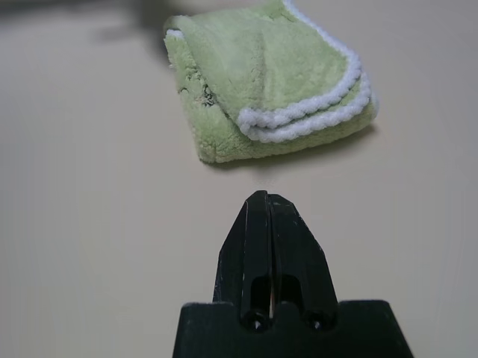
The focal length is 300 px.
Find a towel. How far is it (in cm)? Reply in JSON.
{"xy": [269, 86], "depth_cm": 19.9}
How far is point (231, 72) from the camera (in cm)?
20.1
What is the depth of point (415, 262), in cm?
17.0
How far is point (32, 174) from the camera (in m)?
0.186
